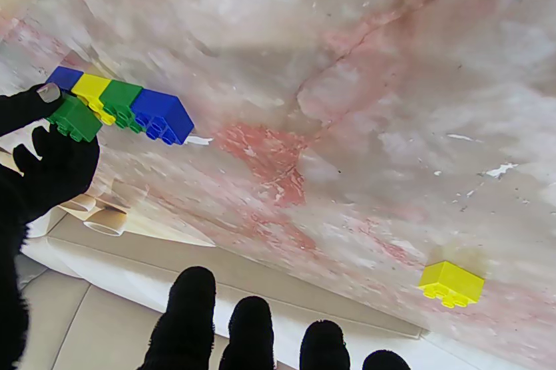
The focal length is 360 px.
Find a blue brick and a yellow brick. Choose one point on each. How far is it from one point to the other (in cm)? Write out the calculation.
Blue brick: pixel (162, 117), depth ~ 24.4 cm
Yellow brick: pixel (449, 283), depth ~ 26.8 cm
Gap in the image plane ~ 23.8 cm
Depth gap = 26.8 - 24.4 = 2.4 cm
Total distance = sqrt(gap in the image plane**2 + depth gap**2) = sqrt(23.8**2 + 2.4**2) = 23.9 cm
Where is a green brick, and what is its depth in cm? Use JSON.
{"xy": [74, 117], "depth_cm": 28.1}
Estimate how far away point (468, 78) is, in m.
0.134
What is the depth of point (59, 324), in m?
0.718
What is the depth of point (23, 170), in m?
0.315
